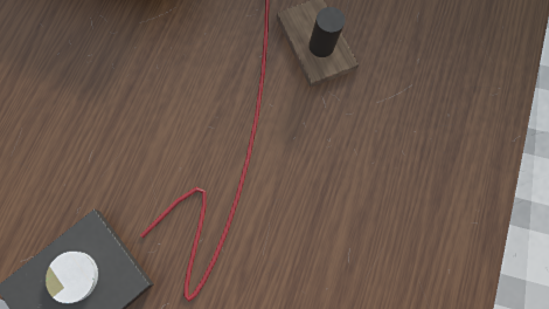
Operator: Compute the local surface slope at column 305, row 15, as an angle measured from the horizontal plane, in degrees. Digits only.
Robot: 0
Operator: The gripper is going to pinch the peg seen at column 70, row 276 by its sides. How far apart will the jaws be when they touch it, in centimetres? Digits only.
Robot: 3
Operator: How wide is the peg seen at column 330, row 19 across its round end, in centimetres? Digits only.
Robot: 2
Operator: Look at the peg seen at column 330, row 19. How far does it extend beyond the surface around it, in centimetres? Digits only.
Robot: 4
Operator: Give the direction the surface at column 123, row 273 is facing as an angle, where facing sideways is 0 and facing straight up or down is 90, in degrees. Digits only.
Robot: 90
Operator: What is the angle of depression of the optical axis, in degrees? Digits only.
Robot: 76
